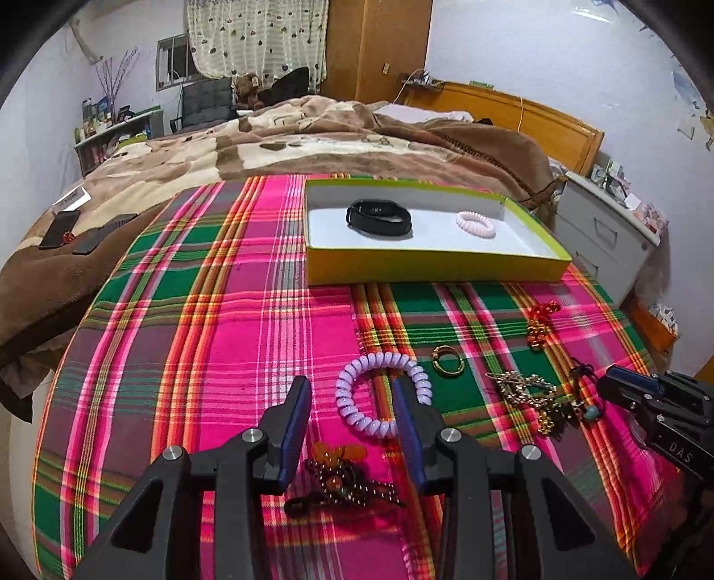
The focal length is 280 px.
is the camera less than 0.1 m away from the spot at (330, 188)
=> no
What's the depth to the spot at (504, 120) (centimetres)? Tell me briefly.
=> The spot at (504, 120) sits 105.4 cm from the camera.
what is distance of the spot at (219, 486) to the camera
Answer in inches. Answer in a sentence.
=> Measured from the camera, the spot at (219, 486) is 2.1 in away.
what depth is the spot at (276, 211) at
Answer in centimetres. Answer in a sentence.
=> The camera sees the spot at (276, 211) at a depth of 29.1 cm.
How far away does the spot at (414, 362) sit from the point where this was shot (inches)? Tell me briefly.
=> The spot at (414, 362) sits 6.2 in from the camera.
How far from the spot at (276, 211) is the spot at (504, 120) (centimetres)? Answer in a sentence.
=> A straight line from the spot at (504, 120) to the spot at (276, 211) would be 151.2 cm long.
